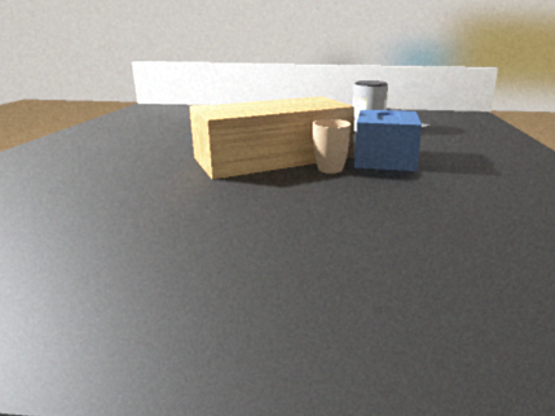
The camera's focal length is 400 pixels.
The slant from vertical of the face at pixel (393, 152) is 0°.
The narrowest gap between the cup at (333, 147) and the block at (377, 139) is 1.3 cm.
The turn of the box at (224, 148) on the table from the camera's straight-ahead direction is 68°.
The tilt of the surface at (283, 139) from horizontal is 90°.
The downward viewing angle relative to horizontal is 25°.
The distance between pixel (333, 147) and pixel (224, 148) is 16.7 cm.
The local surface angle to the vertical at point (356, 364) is 90°.
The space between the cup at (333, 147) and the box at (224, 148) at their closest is 0.8 cm.
